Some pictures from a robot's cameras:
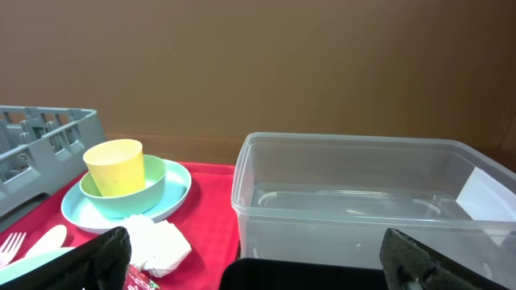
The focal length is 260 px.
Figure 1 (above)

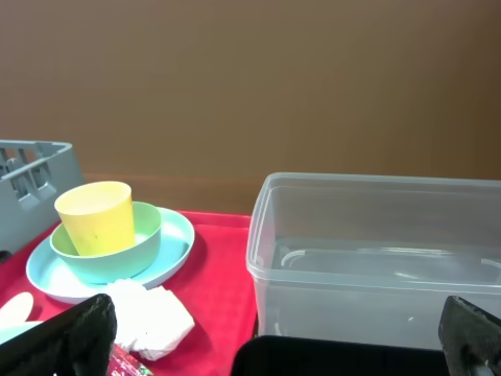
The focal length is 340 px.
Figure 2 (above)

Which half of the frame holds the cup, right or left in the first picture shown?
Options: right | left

left

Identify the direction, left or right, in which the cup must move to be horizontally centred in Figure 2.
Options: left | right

right

